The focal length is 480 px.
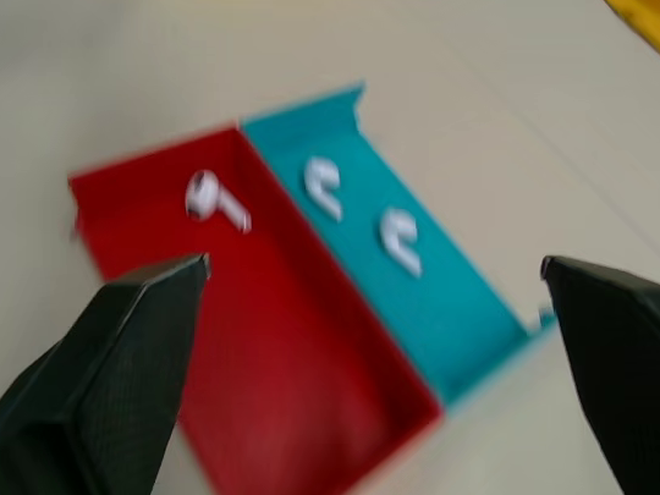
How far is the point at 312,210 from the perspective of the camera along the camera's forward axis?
258mm

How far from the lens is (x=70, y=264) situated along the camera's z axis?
22.0cm

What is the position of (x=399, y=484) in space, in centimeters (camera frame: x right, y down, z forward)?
(2.9, 9.8, 19.7)

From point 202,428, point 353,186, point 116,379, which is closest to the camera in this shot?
point 116,379

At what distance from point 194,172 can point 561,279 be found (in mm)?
181

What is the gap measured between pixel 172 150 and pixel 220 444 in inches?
4.96

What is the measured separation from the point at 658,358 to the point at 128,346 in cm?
7.3

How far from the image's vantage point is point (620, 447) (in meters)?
0.072

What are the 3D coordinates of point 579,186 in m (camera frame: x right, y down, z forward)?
(0.177, -0.043, 0.333)

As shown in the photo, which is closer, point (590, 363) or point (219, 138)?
point (590, 363)

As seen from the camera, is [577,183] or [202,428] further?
[577,183]

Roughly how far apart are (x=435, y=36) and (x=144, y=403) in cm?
39.6

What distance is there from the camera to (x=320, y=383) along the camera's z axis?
209 millimetres

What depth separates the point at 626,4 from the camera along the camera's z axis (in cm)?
49.2

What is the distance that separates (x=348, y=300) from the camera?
0.675 ft

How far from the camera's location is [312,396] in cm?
20.5

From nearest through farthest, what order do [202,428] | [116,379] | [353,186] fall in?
[116,379] < [202,428] < [353,186]

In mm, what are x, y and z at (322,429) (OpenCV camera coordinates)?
(-3, 75, 199)

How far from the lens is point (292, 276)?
9.20 inches

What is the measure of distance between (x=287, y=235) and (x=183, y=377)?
0.461ft

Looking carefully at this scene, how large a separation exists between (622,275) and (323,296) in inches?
5.96

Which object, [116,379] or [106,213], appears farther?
[106,213]

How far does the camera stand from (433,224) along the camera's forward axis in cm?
27.7
